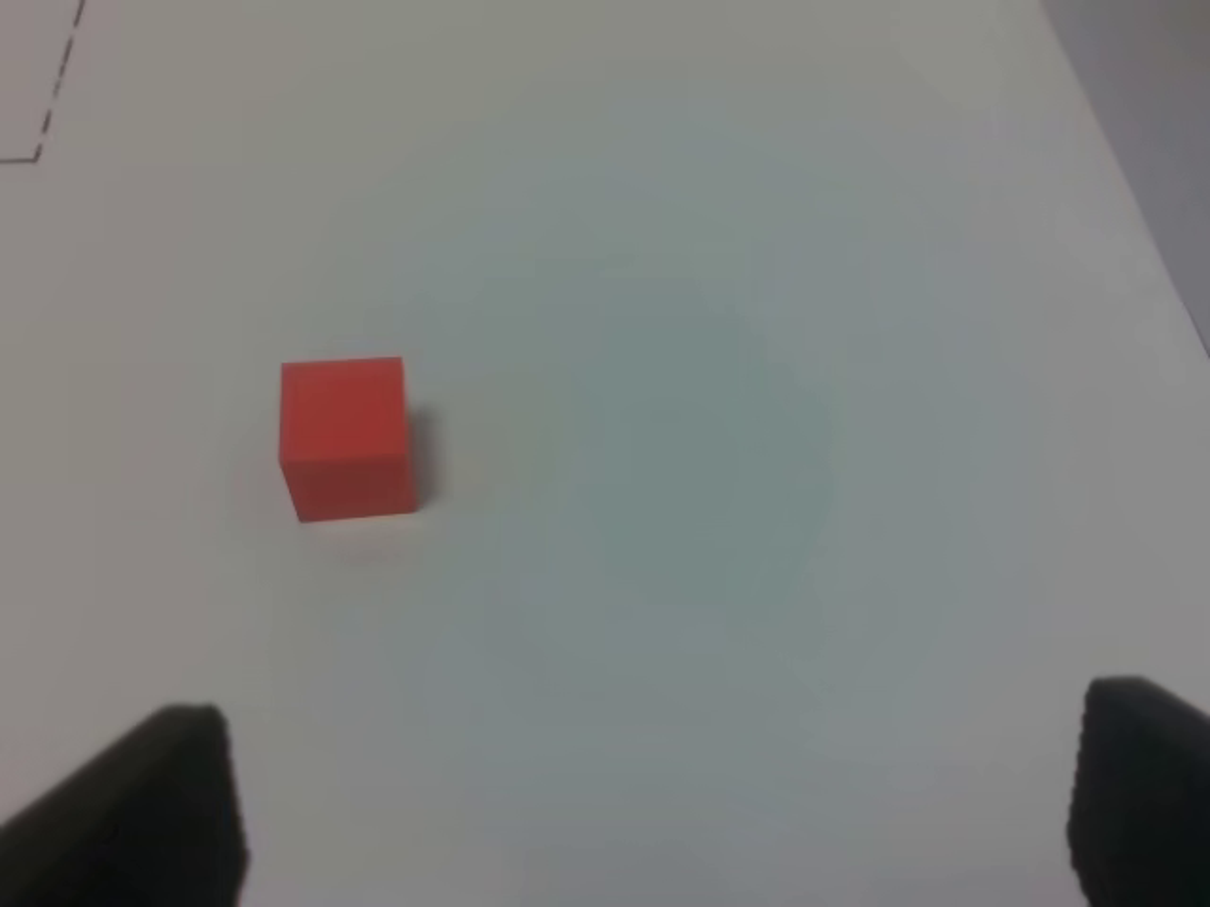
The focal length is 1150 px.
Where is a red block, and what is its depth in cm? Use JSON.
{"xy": [346, 462], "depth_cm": 37.3}
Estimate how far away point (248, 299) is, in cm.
45.4
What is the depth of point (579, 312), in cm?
46.5
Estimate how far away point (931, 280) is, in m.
0.49
